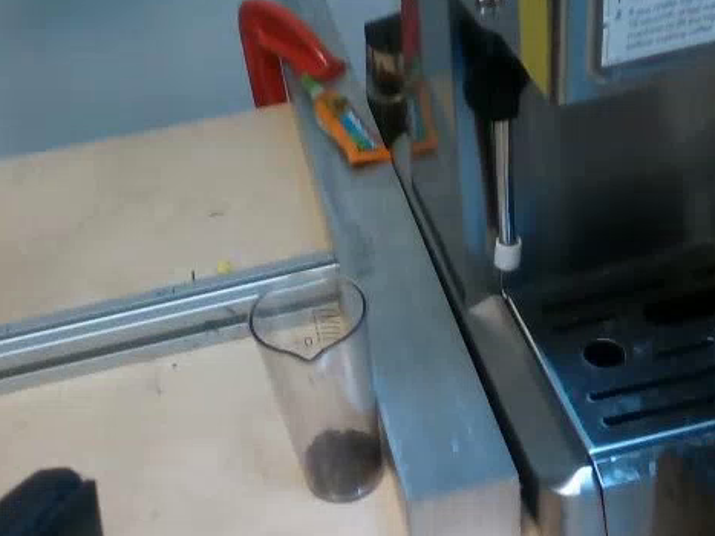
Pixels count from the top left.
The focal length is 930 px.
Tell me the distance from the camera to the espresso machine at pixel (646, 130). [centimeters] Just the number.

43.7

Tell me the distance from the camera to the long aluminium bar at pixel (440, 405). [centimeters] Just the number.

42.8

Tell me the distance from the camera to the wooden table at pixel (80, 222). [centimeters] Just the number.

67.1

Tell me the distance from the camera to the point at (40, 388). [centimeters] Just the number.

54.5

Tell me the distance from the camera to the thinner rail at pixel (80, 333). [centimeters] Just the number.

53.7

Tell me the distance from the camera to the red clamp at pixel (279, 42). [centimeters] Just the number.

71.8

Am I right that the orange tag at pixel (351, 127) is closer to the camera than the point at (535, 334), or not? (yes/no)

No

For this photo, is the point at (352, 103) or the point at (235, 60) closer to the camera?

point at (352, 103)

